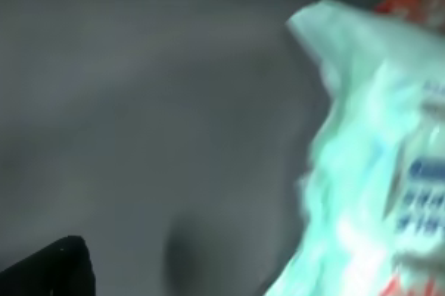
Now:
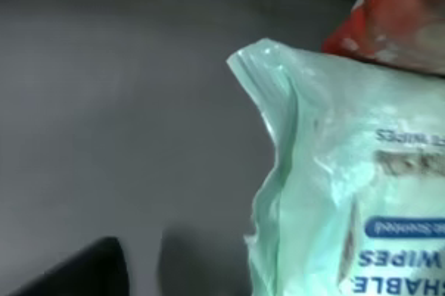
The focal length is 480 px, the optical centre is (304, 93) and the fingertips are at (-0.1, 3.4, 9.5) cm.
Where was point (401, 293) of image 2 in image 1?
[439, 229]
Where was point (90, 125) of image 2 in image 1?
[159, 78]
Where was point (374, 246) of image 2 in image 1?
[417, 185]
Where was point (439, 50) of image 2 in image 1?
out of view
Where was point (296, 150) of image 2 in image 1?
[351, 100]
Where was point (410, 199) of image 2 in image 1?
out of view
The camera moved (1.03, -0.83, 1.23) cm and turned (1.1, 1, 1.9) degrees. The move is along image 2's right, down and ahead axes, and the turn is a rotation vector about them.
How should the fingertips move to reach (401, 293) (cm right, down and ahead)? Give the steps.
Match in image 1: (439, 229)
Lens distortion: small
Corrected for the turn = (439, 229) rotated by (-1.1, -1, -1.9) degrees = (435, 234)
Parallax in y = 234 - 293 = -59 px
Pixels from centre = 234 - 93 = 141 px
Depth = (focal length · move down - pixels from centre · move ahead) / parallax = (480 · (-0.83) - 141 · 1.23) / (-59) = (-398.4 - 173.43) / (-59) = -571.83 / (-59) = 9.7 cm
Right of the camera = (x - centre x) · depth / focal length = (401 - 304) · 9.7 / 480 = 2.0 cm
Down from the camera = (y - centre y) · depth / focal length = (293 - 93) · 9.7 / 480 = 4.0 cm
From the fingertips = (right, down, depth) - fingertips = (2.0, 4.0, 9.7) - (-0.1, 3.4, 9.5) = (2.1, 0.6, 0.2) cm
If I closed now, would that point be between the fingertips? maybe
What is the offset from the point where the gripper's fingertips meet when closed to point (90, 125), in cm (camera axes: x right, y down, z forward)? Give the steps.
Match in image 1: (159, 78)
Lens distortion: small
Corrected for the turn = (159, 78) rotated by (-1.1, -1, -1.9) degrees = (150, 92)
Parallax in x = 150 - 90 = 60 px
Pixels from centre = 150 - 304 = -154 px
Depth = (focal length · move right - pixels from centre · move ahead) / parallax = (480 · 1.03 - (-154) · 1.23) / 60 = (494.4 - (-189.42)) / 60 = 683.82 / 60 = 11.4 cm
Right of the camera = (x - centre x) · depth / focal length = (90 - 304) · 11.4 / 480 = -5.1 cm
Down from the camera = (y - centre y) · depth / focal length = (125 - 93) · 11.4 / 480 = 0.8 cm
From the fingertips = (right, down, depth) - fingertips = (-5.1, 0.8, 11.4) - (-0.1, 3.4, 9.5) = (-5.0, -2.6, 1.9) cm
If I closed now, would that point be between the fingertips? no
